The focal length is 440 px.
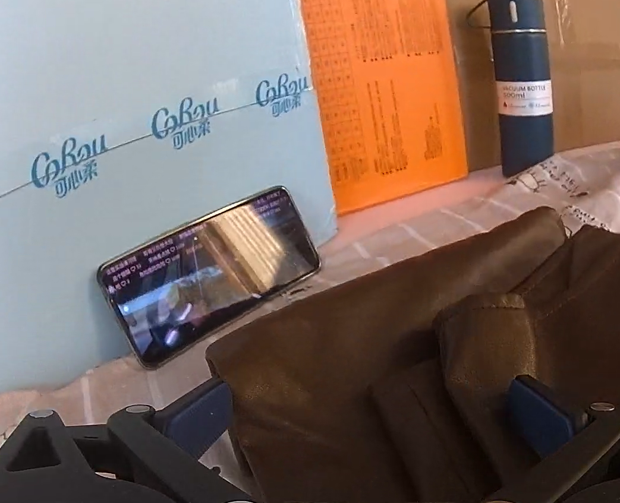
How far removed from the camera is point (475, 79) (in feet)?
1.499

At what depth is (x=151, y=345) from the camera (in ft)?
0.854

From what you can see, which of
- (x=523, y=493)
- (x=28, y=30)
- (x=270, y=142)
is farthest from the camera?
(x=270, y=142)

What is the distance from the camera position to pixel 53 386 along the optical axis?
246 mm

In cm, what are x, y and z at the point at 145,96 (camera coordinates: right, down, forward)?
(-10.7, -9.9, 26.0)

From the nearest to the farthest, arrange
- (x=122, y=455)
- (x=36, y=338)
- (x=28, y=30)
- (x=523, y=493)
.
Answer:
(x=523, y=493) → (x=122, y=455) → (x=28, y=30) → (x=36, y=338)

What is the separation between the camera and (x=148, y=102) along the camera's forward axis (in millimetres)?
262

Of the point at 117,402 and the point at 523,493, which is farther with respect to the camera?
the point at 117,402

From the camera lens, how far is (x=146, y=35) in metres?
0.250

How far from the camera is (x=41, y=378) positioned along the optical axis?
0.788 feet

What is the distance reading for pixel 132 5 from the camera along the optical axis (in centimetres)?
23.8

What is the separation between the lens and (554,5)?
457 mm

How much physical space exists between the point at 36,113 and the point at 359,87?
0.974ft

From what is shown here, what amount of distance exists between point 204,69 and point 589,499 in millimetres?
306

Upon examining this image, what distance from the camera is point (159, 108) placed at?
0.268 metres

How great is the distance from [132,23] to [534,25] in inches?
14.86

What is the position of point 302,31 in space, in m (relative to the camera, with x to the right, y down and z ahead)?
(-0.010, -0.177, 0.327)

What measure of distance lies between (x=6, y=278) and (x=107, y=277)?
6.7 centimetres

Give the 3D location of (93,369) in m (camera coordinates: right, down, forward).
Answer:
(-0.144, 0.074, 0.259)

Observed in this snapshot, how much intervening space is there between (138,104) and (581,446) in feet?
0.927

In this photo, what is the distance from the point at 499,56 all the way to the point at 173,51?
0.330 m

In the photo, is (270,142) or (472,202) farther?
(472,202)

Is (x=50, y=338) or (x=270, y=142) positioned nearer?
(x=50, y=338)
